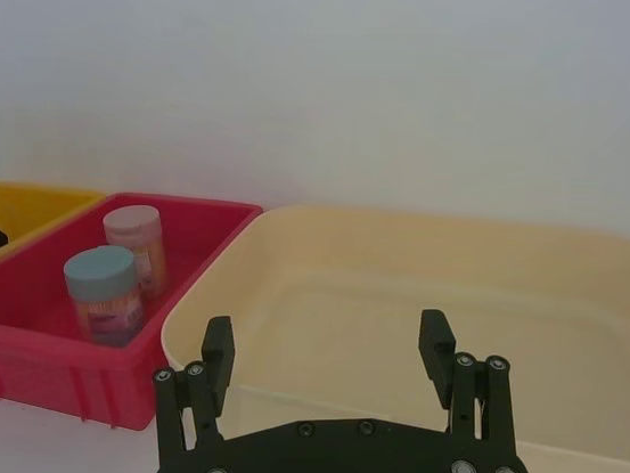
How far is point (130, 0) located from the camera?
1.379 feet

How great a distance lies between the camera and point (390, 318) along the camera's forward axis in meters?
0.414

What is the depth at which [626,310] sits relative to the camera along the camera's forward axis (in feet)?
1.293

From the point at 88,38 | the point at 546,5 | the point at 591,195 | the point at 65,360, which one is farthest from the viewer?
the point at 88,38

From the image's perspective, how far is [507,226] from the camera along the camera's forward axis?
16.15 inches

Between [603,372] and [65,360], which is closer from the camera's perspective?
[65,360]

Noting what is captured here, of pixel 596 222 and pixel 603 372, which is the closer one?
pixel 603 372

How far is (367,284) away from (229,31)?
0.278m

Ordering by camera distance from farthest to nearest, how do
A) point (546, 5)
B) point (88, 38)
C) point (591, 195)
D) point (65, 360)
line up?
point (88, 38) > point (591, 195) > point (546, 5) > point (65, 360)

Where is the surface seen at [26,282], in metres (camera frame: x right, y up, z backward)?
(-0.250, -0.040, -0.381)

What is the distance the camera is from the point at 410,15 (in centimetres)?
36.8

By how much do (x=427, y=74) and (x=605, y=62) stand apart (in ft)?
0.441

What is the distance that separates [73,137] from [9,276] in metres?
0.204

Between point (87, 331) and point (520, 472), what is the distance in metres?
0.321

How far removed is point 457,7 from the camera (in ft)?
1.169

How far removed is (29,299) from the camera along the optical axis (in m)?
0.384

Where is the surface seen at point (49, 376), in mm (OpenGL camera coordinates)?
(-171, -90, -285)

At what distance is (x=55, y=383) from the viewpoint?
0.288 m

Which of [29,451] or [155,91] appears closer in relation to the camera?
[29,451]

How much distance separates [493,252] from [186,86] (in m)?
0.342

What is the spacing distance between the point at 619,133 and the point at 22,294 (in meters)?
0.518

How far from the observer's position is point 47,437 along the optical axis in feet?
0.971

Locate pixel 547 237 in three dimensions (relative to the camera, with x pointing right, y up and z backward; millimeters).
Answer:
(210, -1, -405)
